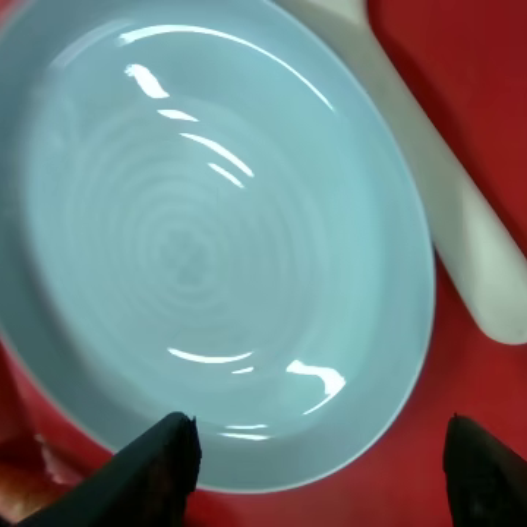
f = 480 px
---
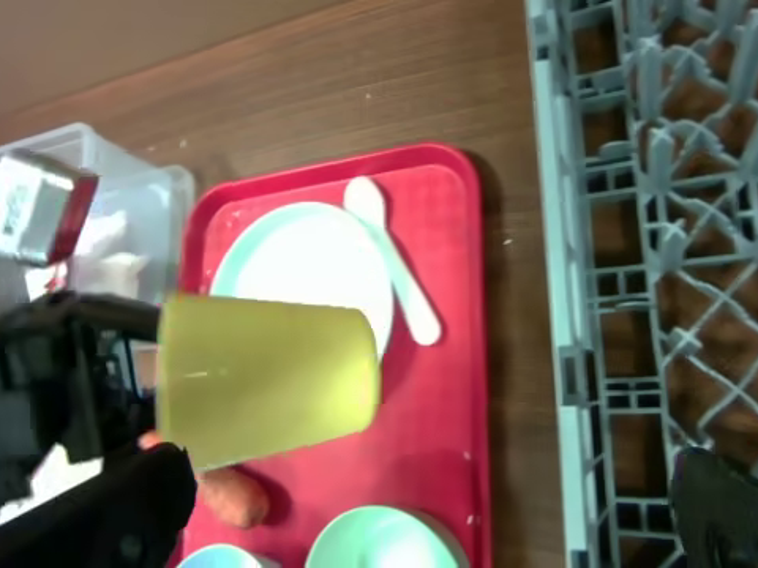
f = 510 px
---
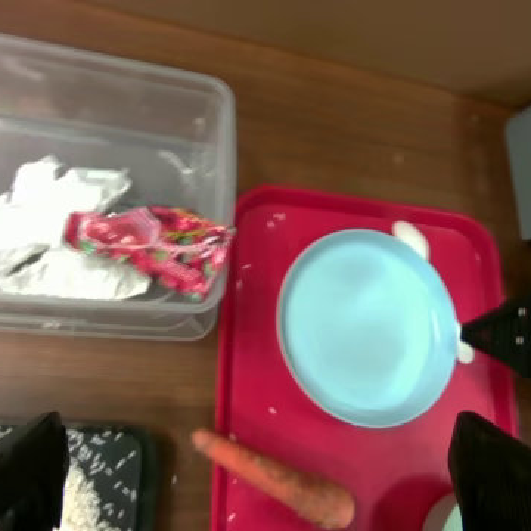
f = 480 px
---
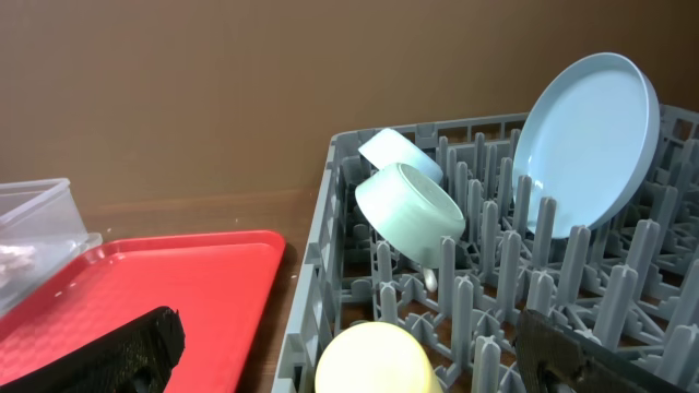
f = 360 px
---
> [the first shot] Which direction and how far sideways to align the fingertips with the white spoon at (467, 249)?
Right by 4.4 cm.
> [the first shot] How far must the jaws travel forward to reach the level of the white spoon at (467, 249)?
Approx. 5.7 cm.
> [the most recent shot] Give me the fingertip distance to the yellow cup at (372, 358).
Approx. 9.7 cm.
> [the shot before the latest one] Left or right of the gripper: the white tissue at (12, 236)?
Left.
